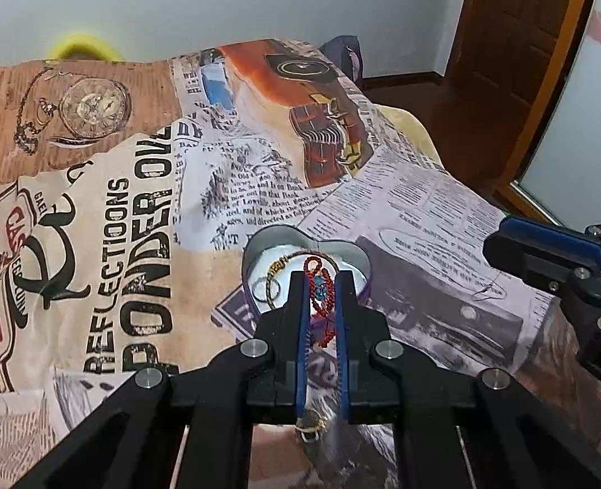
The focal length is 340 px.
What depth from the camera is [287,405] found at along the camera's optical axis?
0.237 feet

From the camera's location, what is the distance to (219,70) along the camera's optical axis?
641 millimetres

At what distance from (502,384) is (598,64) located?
1.23 m

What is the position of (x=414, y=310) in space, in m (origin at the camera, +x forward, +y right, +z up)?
(0.260, 0.089, -0.054)

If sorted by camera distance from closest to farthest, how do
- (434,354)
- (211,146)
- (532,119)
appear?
1. (434,354)
2. (211,146)
3. (532,119)

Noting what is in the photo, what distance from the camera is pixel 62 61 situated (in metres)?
0.48

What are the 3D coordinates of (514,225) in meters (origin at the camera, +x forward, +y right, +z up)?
(0.136, 0.097, 0.006)

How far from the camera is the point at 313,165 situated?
39.4 cm

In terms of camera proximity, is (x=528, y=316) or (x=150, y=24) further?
(x=150, y=24)

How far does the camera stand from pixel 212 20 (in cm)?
113.9

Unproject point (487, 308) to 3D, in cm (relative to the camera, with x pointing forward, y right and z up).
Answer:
(25.5, 15.4, -5.8)

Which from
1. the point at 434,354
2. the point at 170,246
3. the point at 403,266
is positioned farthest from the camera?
the point at 403,266

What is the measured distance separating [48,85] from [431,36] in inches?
82.06

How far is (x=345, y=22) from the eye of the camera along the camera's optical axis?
1424 mm

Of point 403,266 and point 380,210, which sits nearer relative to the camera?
point 403,266

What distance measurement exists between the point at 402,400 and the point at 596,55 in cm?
124.9

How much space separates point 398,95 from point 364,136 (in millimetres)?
1643

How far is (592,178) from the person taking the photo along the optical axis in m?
0.85

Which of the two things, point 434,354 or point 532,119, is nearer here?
point 434,354

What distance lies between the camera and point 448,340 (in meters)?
0.24

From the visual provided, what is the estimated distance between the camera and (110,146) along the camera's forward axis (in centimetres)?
43.1

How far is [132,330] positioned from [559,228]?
10.47 inches

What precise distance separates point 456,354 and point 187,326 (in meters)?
0.20
